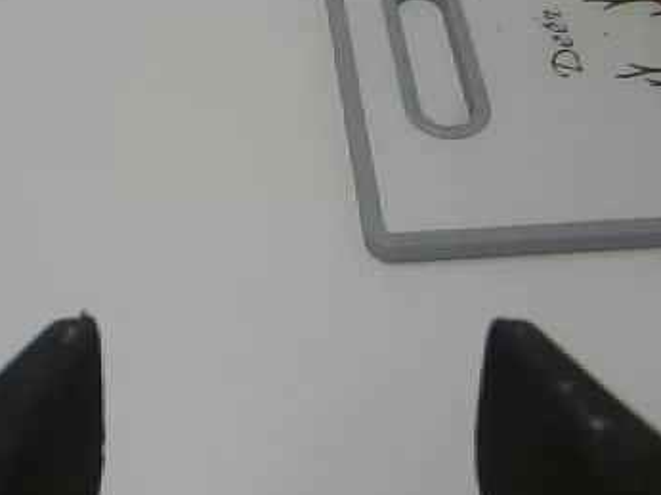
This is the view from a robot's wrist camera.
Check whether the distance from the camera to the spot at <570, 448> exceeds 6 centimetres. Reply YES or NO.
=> YES
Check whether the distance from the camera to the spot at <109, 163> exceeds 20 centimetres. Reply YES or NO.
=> YES
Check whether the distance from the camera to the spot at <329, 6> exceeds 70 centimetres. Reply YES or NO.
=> NO
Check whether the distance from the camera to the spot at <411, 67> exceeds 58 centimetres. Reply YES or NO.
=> NO
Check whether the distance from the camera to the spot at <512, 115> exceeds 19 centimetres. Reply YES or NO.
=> YES
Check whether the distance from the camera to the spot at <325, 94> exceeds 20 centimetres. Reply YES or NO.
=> YES
